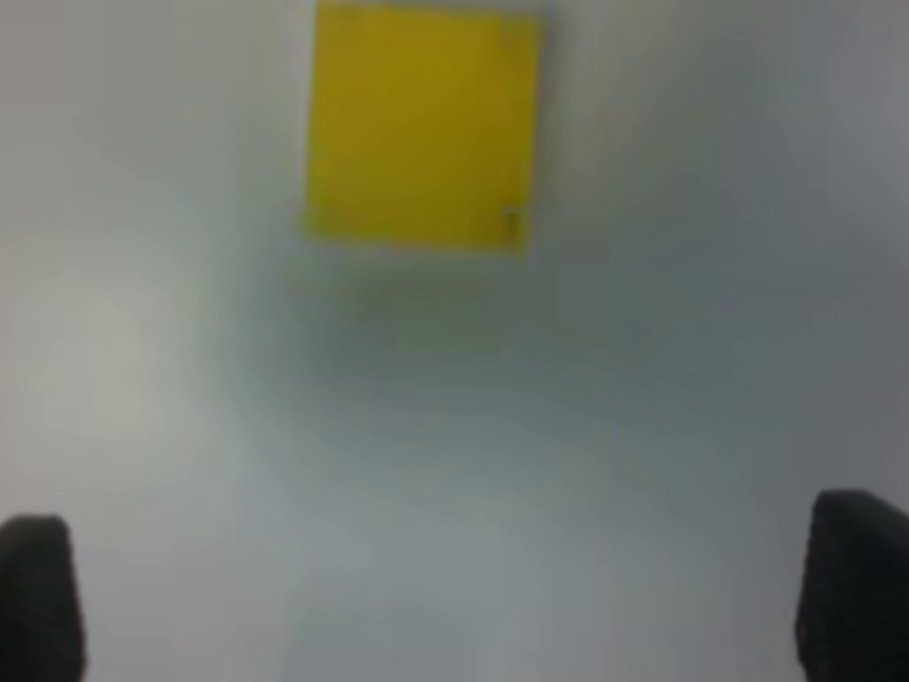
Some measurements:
To line the gripper up with the yellow cube seen at (426, 125), it should move 6 millimetres to the right and 31 millimetres up.
For the fingertips to be even with the yellow cube seen at (426, 125), the arm must advance 81 millimetres.
